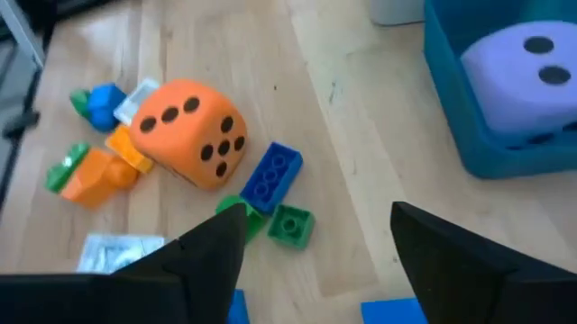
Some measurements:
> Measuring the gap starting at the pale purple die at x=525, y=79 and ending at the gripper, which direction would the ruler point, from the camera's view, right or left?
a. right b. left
b.
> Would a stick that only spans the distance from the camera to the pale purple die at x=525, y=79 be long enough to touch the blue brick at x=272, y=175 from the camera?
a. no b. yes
a.
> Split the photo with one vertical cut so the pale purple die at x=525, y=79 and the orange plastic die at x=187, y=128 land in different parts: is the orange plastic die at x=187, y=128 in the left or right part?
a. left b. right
a.
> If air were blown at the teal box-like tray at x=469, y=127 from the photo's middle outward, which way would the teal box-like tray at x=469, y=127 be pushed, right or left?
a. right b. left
a.
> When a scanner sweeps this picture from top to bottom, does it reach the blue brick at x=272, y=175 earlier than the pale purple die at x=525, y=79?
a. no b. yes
a.
